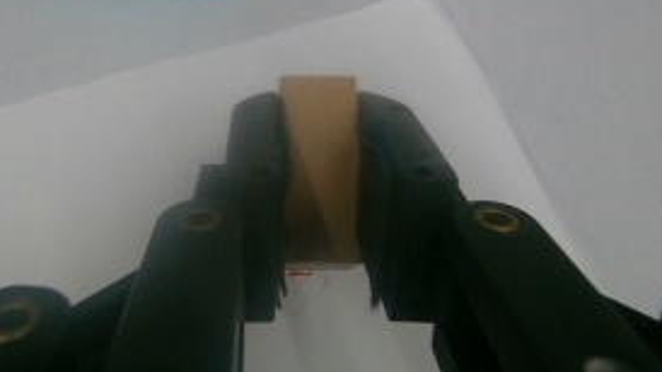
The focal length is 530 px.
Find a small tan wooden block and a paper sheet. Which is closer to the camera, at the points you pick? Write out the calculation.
Small tan wooden block: pixel (320, 97), depth ≈ 10.2 cm
Paper sheet: pixel (66, 165), depth ≈ 13.4 cm
Comparison: 10.2 < 13.4
Closer: small tan wooden block
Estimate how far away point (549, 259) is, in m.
0.064
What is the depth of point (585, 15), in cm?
17.5
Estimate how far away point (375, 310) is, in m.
0.128
